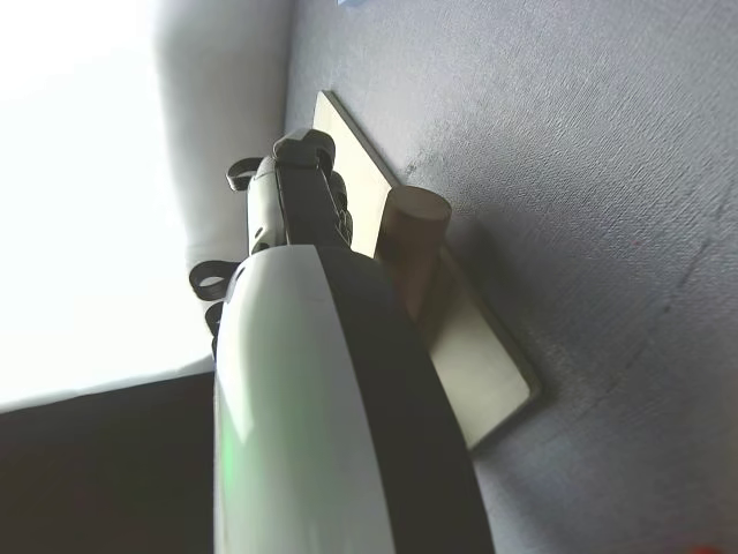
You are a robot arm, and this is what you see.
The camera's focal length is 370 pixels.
Estimate depth: the spot at <167, 158>. Tell me briefly.
Answer: 0.325 m.
Compute the norm of the vector from the spot at <603, 43> to the spot at <167, 158>. Tell me briefly.
Answer: About 0.351 m apart.
Taking depth into account, what's the distance between the spot at <581, 187> and the spot at <300, 294>? Tell me briefly.
Answer: About 0.090 m.
Which is nearer to the camera, would you say: the spot at <527, 215> or the spot at <603, 43>? Tell me briefly.
Answer: Pretty sure it's the spot at <603, 43>.
How far is the spot at <531, 489> from where the picture was taken? Tell me briefly.
Answer: Around 0.145 m.
the spot at <300, 294> further than 0.046 m from cam
(yes/no)
Answer: yes
